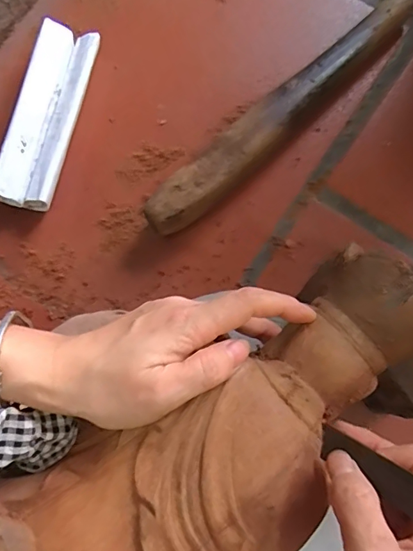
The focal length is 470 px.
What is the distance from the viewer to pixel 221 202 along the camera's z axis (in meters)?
0.51

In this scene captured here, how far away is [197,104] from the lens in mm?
560

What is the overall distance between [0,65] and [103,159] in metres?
0.20

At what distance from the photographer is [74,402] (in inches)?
9.98

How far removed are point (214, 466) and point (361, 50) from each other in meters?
0.48

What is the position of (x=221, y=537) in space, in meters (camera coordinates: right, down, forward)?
(0.009, 0.146, 0.259)

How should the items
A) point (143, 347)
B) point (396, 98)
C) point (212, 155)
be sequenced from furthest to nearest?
point (396, 98)
point (212, 155)
point (143, 347)

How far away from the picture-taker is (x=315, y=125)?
0.54 m

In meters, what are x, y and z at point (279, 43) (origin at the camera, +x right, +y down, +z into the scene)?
(0.090, -0.286, 0.576)

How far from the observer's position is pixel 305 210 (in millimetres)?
518

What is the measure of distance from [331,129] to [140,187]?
23.2cm

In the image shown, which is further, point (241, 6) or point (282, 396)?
point (241, 6)

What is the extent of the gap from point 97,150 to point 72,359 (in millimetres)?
343

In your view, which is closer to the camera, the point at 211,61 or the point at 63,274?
the point at 63,274

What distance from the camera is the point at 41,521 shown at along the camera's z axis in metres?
0.27

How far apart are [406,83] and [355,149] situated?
111 millimetres

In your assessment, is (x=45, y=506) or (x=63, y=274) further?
(x=63, y=274)

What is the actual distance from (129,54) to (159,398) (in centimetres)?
46.9

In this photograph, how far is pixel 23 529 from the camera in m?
0.26

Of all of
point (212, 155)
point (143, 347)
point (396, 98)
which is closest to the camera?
point (143, 347)

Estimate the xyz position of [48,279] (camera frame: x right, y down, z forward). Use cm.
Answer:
(-17.1, 0.4, 50.7)

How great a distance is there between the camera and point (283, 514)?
0.26 m

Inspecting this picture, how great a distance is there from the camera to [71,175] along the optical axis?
530mm
